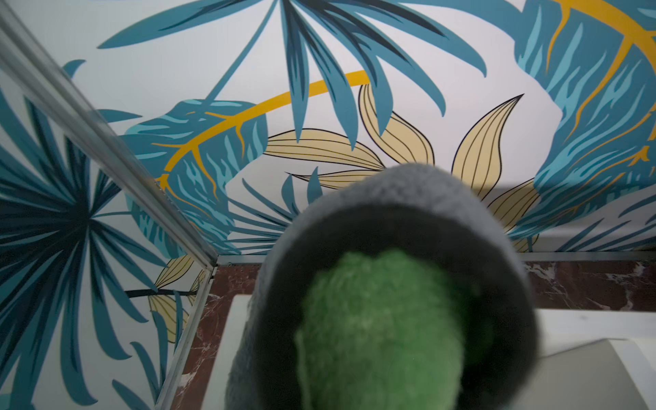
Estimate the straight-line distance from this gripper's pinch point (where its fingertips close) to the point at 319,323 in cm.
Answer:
4.9

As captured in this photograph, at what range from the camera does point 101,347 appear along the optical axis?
342mm

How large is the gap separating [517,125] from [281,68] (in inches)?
12.92

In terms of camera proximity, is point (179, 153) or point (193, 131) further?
point (179, 153)

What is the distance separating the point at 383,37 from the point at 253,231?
416 millimetres

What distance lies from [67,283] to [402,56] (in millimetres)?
504

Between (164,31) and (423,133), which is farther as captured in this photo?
(423,133)

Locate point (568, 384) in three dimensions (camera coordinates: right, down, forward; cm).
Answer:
(13.9, 9.7, 13.1)

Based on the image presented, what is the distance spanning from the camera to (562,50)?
0.837 feet

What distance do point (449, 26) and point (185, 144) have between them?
377 millimetres

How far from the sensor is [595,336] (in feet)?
0.36

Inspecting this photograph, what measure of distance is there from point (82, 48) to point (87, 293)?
0.982 ft

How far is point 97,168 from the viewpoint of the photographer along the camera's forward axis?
0.34 metres

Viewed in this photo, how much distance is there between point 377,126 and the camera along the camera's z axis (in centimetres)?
32.7

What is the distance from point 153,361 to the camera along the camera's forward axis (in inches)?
17.00

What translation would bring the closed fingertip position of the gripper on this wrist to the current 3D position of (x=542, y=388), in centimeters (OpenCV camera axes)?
(13.9, 6.2, 5.3)

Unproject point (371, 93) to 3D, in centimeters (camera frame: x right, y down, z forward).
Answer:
(5.7, -13.2, 29.4)

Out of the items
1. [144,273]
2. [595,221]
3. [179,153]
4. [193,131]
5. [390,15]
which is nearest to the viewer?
[390,15]

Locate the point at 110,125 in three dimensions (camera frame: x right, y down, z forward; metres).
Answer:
(-0.316, -0.107, 0.333)

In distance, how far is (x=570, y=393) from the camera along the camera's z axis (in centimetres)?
13.0

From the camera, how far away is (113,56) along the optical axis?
26.7 centimetres

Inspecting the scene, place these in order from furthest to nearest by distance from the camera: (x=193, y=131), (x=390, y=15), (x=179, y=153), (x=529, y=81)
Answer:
1. (x=179, y=153)
2. (x=193, y=131)
3. (x=529, y=81)
4. (x=390, y=15)

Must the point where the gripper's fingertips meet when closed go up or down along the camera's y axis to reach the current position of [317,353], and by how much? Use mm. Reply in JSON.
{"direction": "up", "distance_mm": 20}

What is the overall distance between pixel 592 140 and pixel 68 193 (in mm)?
739

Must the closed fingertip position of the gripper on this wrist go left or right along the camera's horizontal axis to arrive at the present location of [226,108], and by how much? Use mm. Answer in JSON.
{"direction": "left", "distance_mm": 136}

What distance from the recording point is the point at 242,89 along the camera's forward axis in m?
0.29

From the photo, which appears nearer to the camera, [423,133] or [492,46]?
[492,46]
